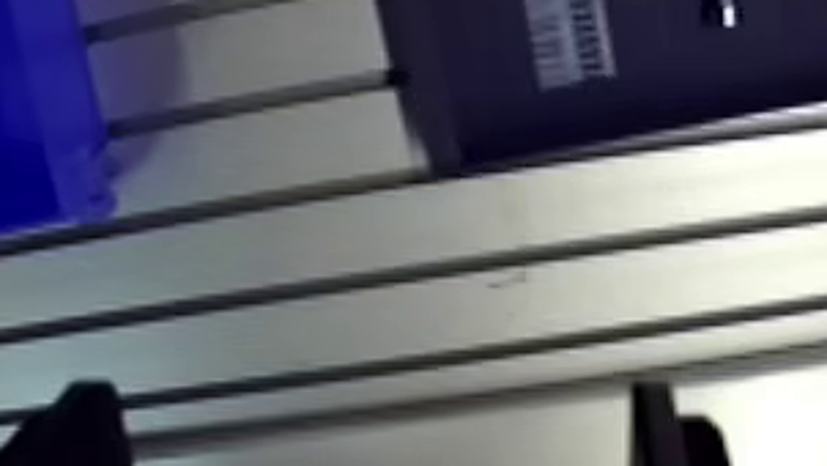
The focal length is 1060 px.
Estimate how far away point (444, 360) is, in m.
0.55
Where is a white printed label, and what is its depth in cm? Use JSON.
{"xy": [565, 9], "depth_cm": 47.4}
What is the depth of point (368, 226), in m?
0.52
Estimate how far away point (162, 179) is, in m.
0.50
